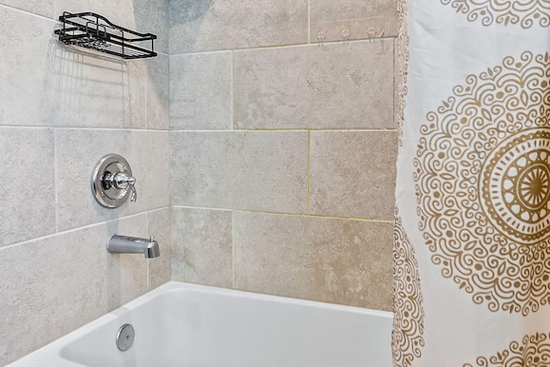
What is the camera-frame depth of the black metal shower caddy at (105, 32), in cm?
129.1
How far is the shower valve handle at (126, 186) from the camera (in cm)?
141.2
